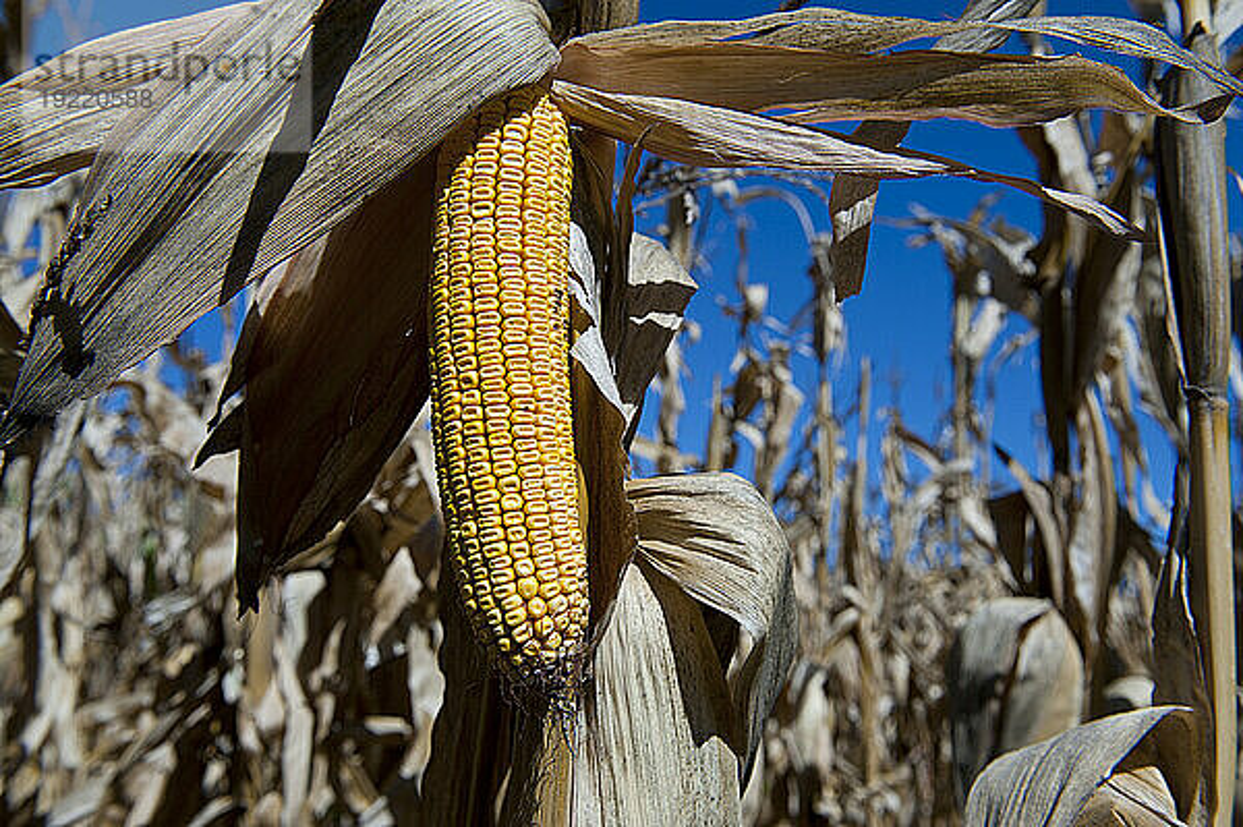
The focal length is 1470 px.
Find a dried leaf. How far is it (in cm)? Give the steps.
Location: (860, 83)
Endpoints: (562, 65), (1196, 121)
Size in the image = √((1196 − 562)² + (121 − 65)²) = 636 px
Actual size ≈ 21.2 cm
Depth = focal length × actual size ÷ size in the image = 1470 × 21.2 ÷ 636 = 49.0 cm
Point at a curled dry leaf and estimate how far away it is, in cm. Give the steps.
Location: (347, 363)
Endpoints: (247, 604), (429, 160)
Size in the image = √((429 − 247)² + (604 − 160)²) = 480 px
Actual size ≈ 16.7 cm
Depth = focal length × actual size ÷ size in the image = 1470 × 16.7 ÷ 480 = 51.1 cm
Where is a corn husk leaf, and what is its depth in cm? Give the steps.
Location: (900, 34)
Endpoints: (576, 40), (1241, 83)
Size in the image = √((1241 − 576)² + (83 − 40)²) = 666 px
Actual size ≈ 21.9 cm
Depth = focal length × actual size ÷ size in the image = 1470 × 21.9 ÷ 666 = 48.3 cm
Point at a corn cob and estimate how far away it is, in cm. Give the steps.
Location: (510, 386)
Endpoints: (498, 100), (523, 685)
Size in the image = √((523 − 498)² + (685 − 100)²) = 586 px
Actual size ≈ 17.0 cm
Depth = focal length × actual size ÷ size in the image = 1470 × 17.0 ÷ 586 = 42.6 cm
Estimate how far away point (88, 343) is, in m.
0.425
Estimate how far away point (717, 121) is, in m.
0.488
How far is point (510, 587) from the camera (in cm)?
41.6
